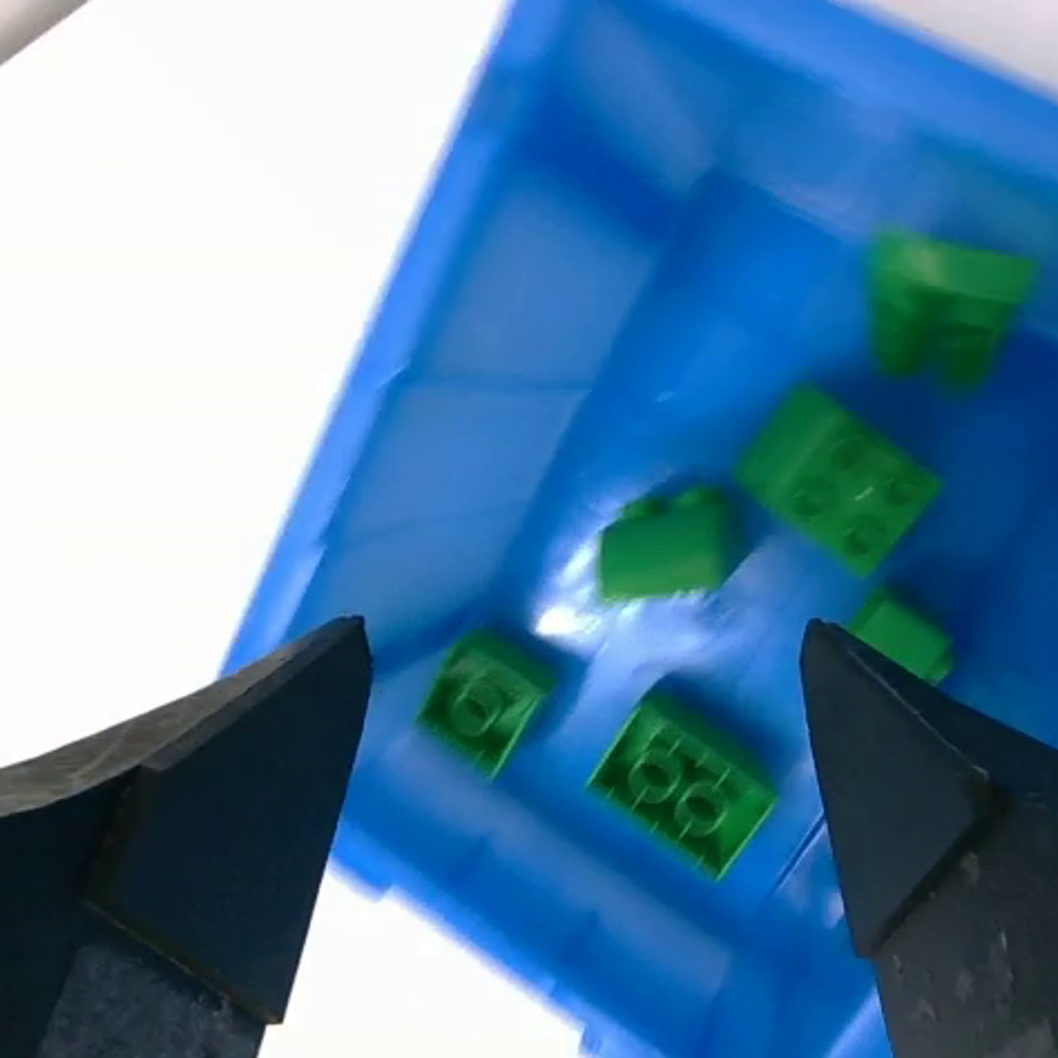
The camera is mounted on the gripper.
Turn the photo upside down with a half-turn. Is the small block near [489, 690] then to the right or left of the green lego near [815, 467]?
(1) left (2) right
2
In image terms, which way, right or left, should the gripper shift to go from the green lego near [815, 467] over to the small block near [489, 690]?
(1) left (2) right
1
